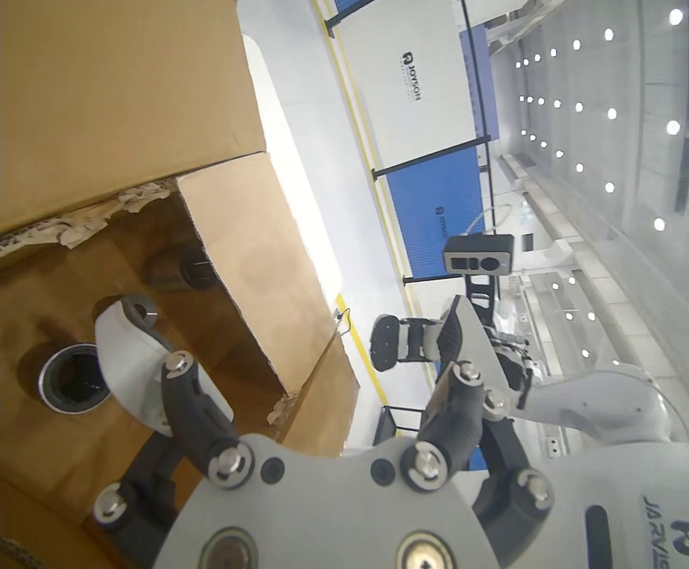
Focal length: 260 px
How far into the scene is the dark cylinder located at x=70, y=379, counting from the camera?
~0.6 ft
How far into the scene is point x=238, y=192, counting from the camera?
~0.7 ft
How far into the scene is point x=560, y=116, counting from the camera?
~14.6 ft
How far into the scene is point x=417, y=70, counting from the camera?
~6.9 ft
